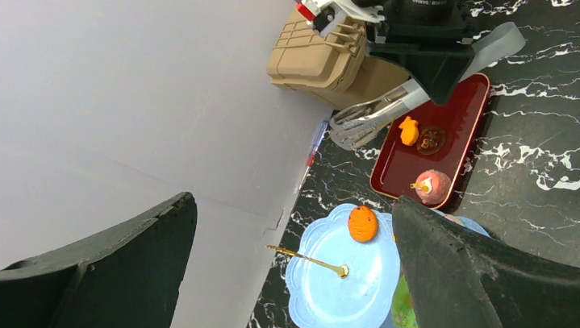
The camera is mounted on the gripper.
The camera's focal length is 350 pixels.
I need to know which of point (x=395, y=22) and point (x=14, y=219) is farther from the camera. point (x=14, y=219)
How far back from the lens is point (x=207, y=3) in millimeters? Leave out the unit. 708
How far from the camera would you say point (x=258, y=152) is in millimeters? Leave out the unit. 815
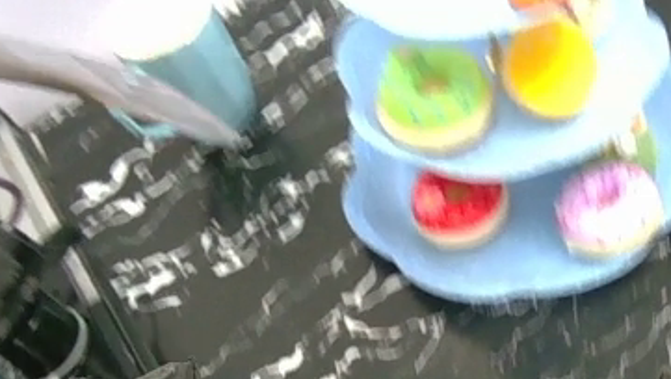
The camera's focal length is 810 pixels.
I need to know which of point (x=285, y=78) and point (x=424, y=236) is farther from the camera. point (x=285, y=78)
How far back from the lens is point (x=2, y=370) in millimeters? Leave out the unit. 580
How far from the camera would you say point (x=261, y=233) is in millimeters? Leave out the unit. 633
